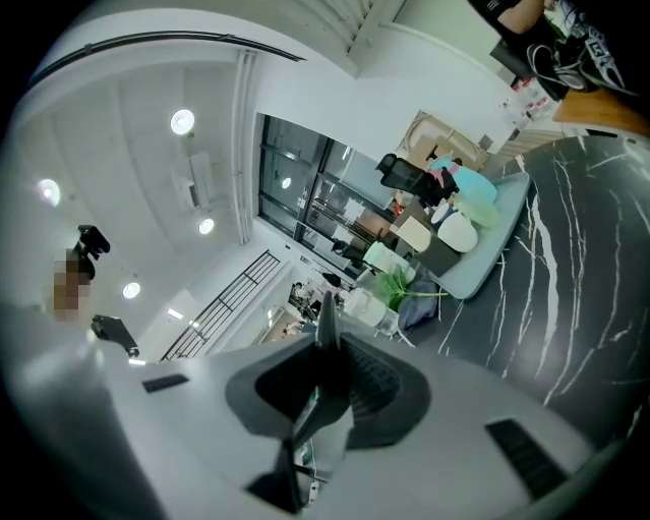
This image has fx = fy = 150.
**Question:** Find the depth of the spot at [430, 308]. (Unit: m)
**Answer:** 0.3 m.

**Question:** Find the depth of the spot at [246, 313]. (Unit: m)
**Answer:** 4.3 m.

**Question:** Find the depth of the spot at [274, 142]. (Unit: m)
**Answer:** 3.3 m.

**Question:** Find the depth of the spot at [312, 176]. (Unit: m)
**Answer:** 3.5 m.

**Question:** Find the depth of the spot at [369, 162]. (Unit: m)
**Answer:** 2.7 m.

